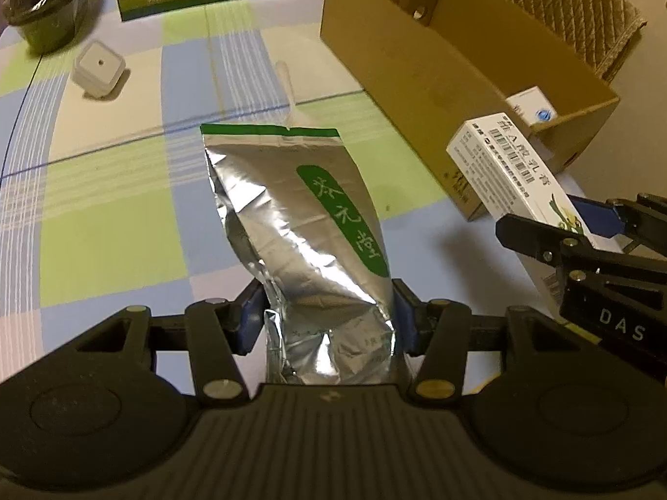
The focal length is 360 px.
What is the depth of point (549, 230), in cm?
15.2
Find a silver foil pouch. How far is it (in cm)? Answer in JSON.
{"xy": [292, 196], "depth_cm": 14.0}
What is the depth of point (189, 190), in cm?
32.4
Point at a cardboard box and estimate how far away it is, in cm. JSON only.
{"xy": [435, 44], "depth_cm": 29.3}
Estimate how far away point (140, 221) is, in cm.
29.8
